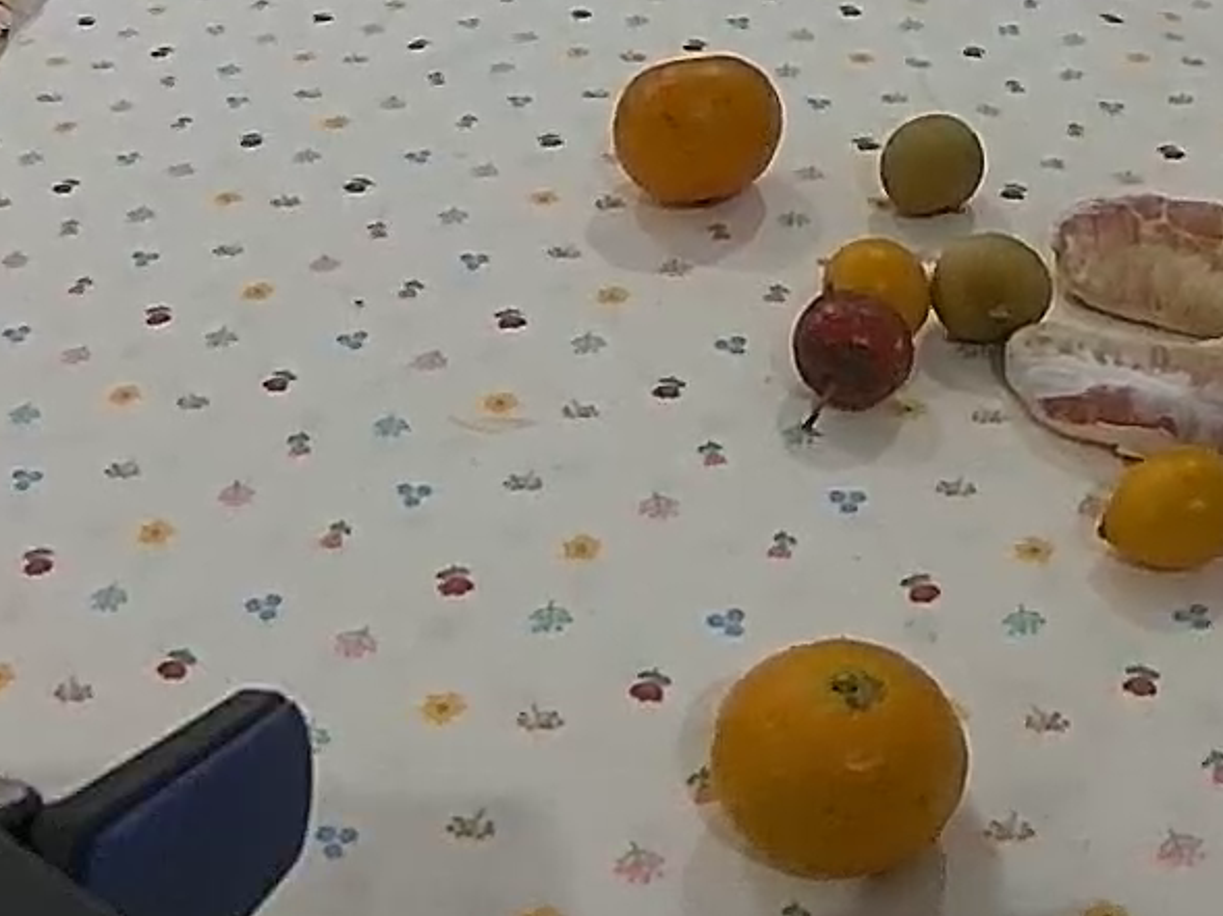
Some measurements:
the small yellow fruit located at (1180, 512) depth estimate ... 0.30 m
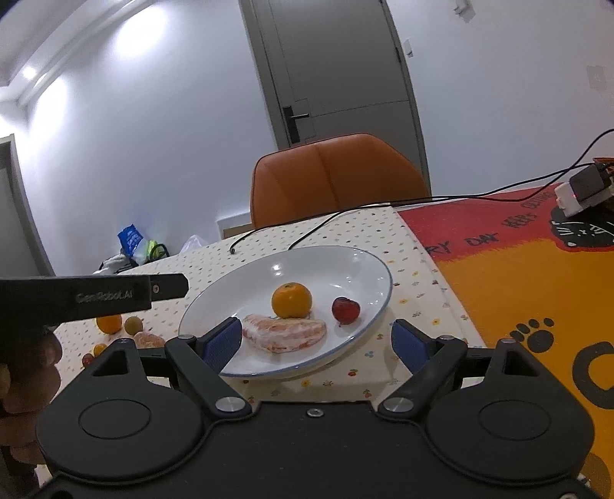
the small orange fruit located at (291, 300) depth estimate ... 0.27 m
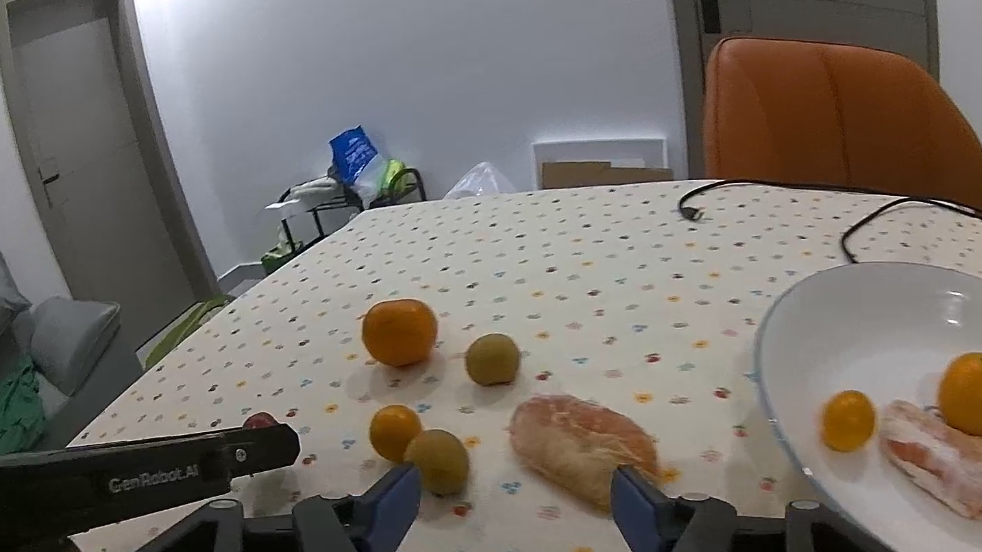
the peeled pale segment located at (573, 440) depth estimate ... 0.20 m
